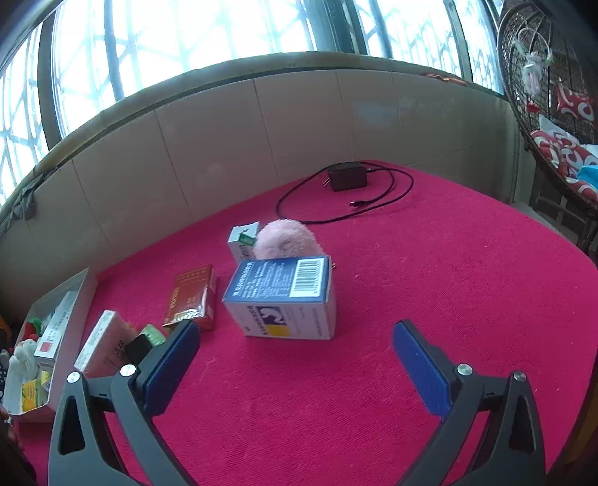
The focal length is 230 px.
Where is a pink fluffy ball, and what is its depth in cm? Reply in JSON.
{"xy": [286, 239], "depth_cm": 19.8}
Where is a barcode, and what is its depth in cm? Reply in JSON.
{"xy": [308, 278], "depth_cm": 17.3}
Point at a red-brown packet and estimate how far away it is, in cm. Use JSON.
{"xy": [191, 297], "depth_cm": 22.7}
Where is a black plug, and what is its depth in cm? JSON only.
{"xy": [138, 348], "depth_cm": 16.9}
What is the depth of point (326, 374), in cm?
15.9
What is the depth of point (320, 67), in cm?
43.2
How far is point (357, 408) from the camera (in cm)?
13.1
